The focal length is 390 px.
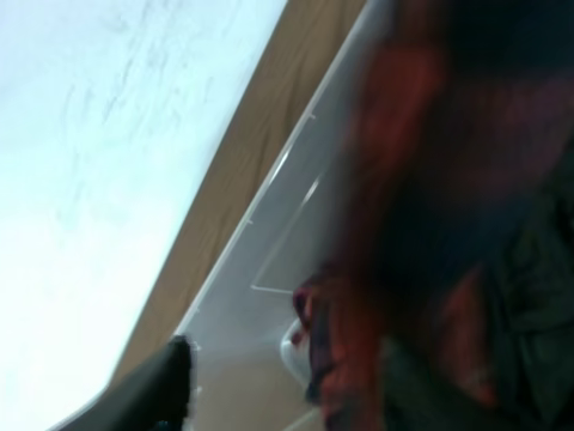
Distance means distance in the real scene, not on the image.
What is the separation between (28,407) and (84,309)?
169mm

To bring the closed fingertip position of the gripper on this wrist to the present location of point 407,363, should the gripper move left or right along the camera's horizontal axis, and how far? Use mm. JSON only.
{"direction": "right", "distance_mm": 27}

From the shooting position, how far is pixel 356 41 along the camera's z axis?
22.6 centimetres

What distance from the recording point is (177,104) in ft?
1.403

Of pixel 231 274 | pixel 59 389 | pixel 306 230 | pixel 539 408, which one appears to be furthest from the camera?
pixel 59 389

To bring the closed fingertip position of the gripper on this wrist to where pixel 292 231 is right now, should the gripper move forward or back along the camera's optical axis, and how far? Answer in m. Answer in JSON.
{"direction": "forward", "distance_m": 0.189}

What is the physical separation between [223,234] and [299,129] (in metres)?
0.256

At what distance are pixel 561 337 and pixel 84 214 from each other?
42.8 cm

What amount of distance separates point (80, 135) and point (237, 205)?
18.0 centimetres

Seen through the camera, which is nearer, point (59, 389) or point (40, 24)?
point (40, 24)

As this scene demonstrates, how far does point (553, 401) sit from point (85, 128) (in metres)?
0.420

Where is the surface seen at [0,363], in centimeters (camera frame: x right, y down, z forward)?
(-34.0, 17.5, 44.6)

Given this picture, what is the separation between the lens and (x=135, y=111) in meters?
0.400

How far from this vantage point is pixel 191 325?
0.920 ft

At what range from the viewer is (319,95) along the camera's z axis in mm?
234

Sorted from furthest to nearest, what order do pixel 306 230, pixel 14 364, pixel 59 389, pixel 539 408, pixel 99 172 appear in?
pixel 59 389, pixel 14 364, pixel 99 172, pixel 306 230, pixel 539 408

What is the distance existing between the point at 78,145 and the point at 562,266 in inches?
15.84

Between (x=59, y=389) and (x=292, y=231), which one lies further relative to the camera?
(x=59, y=389)

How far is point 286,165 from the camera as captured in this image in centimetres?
24.6

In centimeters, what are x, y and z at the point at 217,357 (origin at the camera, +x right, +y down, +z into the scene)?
(-5.8, 11.8, 32.1)

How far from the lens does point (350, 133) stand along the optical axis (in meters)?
0.263

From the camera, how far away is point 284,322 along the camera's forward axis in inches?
13.88

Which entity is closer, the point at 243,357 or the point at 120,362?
the point at 243,357

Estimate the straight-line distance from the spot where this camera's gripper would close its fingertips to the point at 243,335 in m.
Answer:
0.239

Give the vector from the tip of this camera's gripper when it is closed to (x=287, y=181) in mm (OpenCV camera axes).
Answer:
(4, -56, 158)

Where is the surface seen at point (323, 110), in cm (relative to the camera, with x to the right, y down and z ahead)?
(2.2, -6.4, 24.0)

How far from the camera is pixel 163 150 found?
444 millimetres
